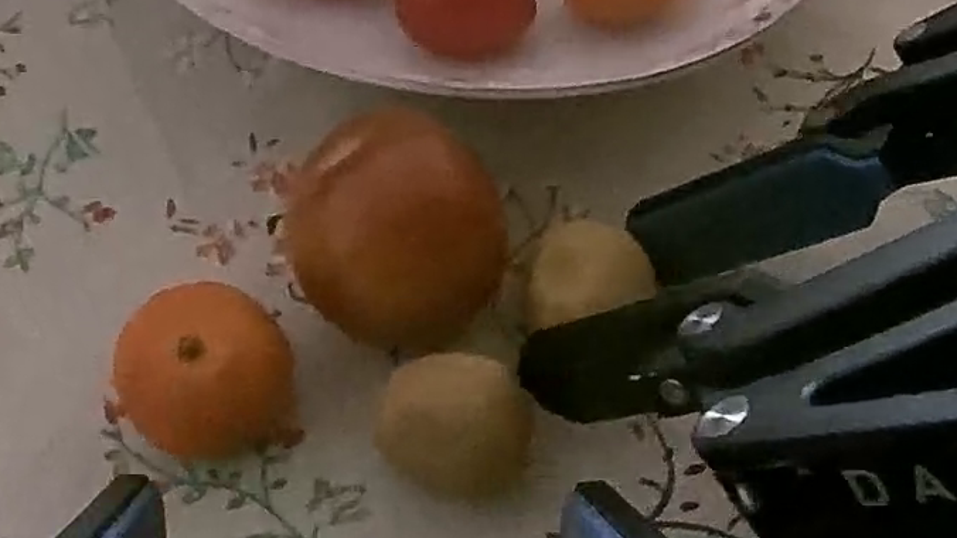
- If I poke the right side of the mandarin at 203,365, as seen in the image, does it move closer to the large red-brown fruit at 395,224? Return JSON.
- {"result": "no"}
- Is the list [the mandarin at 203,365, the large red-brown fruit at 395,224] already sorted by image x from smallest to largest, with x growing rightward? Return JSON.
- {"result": "yes"}
